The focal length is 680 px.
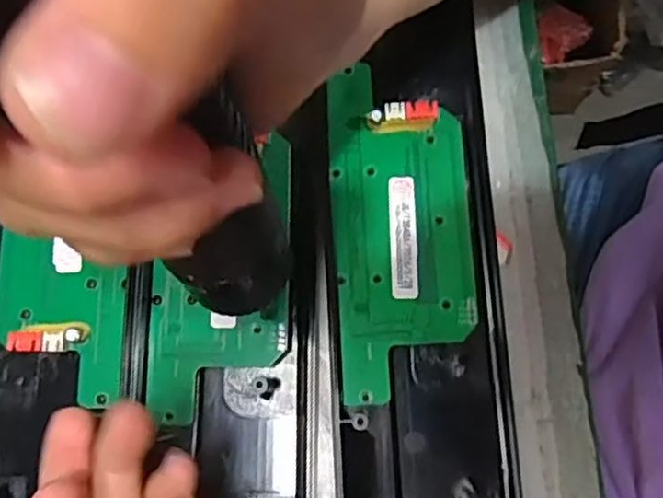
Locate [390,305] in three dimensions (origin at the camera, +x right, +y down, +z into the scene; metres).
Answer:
(0.023, 0.022, 0.261)

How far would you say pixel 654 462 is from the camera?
352 mm

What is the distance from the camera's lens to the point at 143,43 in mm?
81

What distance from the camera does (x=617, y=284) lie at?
38.5cm

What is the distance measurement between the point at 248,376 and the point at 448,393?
0.078 m

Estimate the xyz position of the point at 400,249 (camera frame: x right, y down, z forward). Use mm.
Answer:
(27, 0, 267)

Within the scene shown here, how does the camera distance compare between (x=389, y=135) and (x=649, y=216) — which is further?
(x=649, y=216)

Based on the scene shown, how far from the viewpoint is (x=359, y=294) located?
0.862 ft

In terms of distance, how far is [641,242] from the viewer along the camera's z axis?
38.3cm

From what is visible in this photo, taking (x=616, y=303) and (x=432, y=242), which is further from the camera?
(x=616, y=303)

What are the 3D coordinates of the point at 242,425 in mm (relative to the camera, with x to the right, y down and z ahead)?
(-35, 69, 267)

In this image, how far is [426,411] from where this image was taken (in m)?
0.262

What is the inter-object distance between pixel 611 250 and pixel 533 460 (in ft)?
0.592

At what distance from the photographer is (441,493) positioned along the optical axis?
10.04 inches

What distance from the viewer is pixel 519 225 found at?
28.1 cm

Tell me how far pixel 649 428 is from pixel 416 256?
18.3 centimetres

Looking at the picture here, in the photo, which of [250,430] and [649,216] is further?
[649,216]

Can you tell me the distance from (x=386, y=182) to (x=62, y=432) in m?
0.148

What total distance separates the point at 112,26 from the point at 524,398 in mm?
229

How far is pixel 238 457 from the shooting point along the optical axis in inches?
10.40

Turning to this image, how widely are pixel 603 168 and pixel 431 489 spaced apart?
0.292 m
